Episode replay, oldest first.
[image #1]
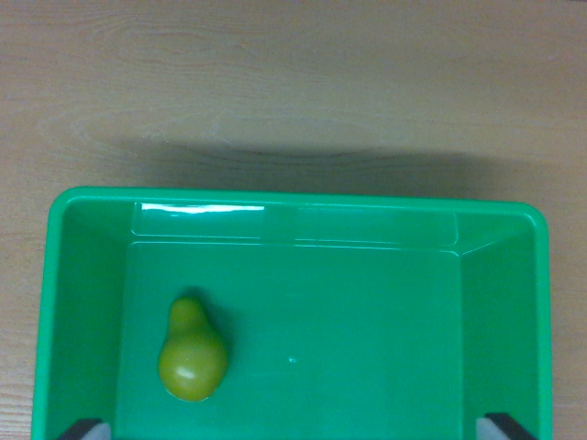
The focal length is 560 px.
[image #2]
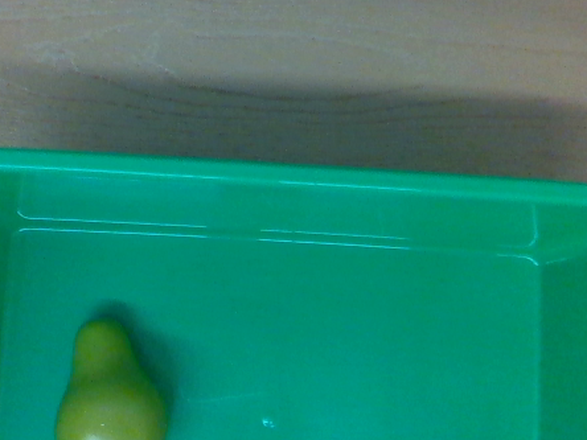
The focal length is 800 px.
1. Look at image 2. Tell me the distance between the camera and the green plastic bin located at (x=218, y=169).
The green plastic bin located at (x=218, y=169) sits about 392 millimetres away.
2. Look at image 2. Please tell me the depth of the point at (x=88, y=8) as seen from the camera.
Roughly 523 millimetres from the viewpoint.
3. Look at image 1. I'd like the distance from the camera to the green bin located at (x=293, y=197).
The green bin located at (x=293, y=197) sits about 450 millimetres away.
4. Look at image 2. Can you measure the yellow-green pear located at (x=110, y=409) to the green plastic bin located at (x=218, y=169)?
Best guess: 156 millimetres.
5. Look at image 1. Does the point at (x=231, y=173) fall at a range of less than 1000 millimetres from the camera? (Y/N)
Y.
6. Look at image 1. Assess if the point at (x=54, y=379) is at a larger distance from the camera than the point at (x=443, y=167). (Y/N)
N.
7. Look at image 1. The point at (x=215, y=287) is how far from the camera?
The point at (x=215, y=287) sits about 567 millimetres away.
